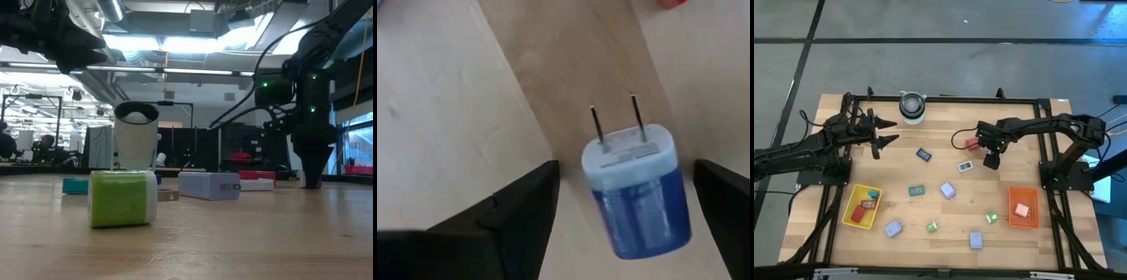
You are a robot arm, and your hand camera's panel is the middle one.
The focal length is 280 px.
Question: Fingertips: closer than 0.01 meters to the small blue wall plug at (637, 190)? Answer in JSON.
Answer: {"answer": false}

